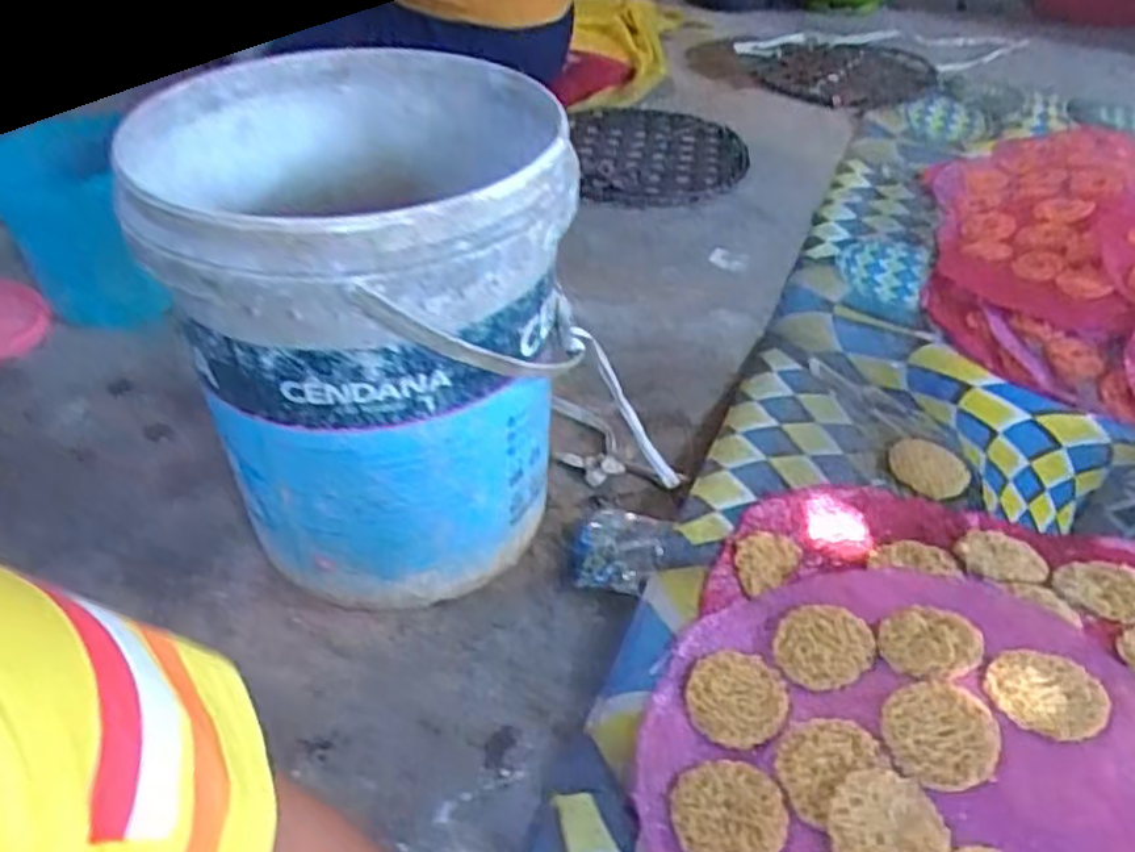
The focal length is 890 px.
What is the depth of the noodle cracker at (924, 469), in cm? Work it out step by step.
Edge pixels: (888, 448), (968, 488)
Actual size ≈ 8.9 cm
Size in pixels = √((968 - 888)² + (488 - 448)²) = 89 px
Distance = focal length · actual size / size in pixels = 890 · 8.9 / 89 = 89.0 cm
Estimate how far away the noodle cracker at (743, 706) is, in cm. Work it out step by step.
Edge pixels: (684, 698), (789, 698)
Actual size ≈ 8.0 cm
Size in pixels = 789 - 684 = 105 px
Distance = focal length · actual size / size in pixels = 890 · 8.0 / 105 = 67.8 cm
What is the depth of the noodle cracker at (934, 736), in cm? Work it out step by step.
Edge pixels: (882, 736), (1000, 736)
Actual size ≈ 8.3 cm
Size in pixels = 1000 - 882 = 118 px
Distance = focal length · actual size / size in pixels = 890 · 8.3 / 118 = 62.6 cm
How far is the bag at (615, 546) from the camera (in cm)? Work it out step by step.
Edge pixels: (571, 552), (665, 552)
Actual size ≈ 8.3 cm
Size in pixels = 665 - 571 = 94 px
Distance = focal length · actual size / size in pixels = 890 · 8.3 / 94 = 78.6 cm
